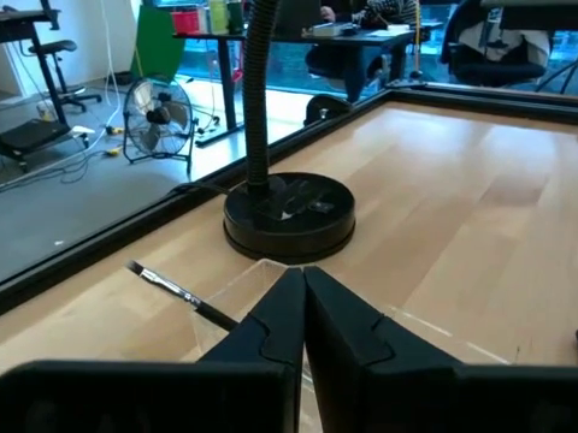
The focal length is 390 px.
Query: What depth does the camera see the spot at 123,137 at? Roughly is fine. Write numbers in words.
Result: Three hundred eleven centimetres.
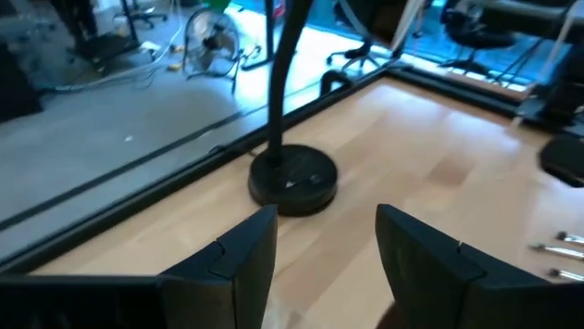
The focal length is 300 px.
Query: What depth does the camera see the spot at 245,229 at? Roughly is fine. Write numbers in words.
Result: Eight centimetres.
